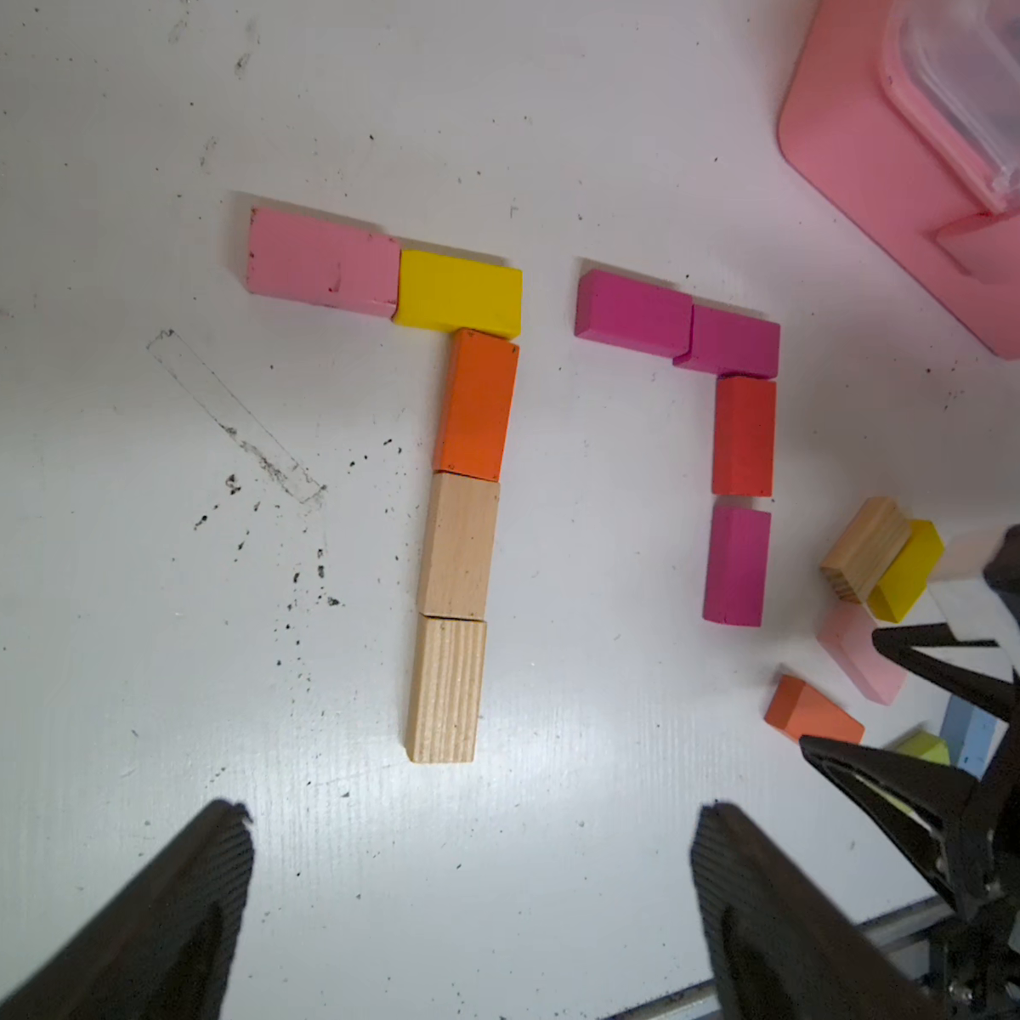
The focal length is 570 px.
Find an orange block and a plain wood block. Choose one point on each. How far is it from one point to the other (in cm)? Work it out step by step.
Orange block: at (481, 376), depth ≈ 25.5 cm
Plain wood block: at (447, 682), depth ≈ 25.2 cm
Offset in the image plane ≈ 12.8 cm
Depth offset = 25.5 - 25.2 = 0.3 cm
Straight-line distance = √(offset in the image plane² + depth offset²) = √(12.8² + 0.3²) = 12.8 cm
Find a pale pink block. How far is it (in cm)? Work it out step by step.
Pixel: (328, 263)
Edges: (248, 247), (398, 276)
Apparent size = √((398 - 248)² + (276 - 247)²) = 153 px
Real size ≈ 5.9 cm
Depth = focal length · real size / apparent size = 570 · 5.9 / 153 = 22.0 cm
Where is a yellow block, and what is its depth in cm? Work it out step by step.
Pixel: (453, 291)
Edges: (399, 287), (520, 302)
Apparent size = √((520 - 399)² + (302 - 287)²) = 122 px
Real size ≈ 5.5 cm
Depth = focal length · real size / apparent size = 570 · 5.5 / 122 = 25.7 cm
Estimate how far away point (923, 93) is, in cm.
26.8
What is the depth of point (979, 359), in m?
0.394
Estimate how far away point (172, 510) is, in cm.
22.7
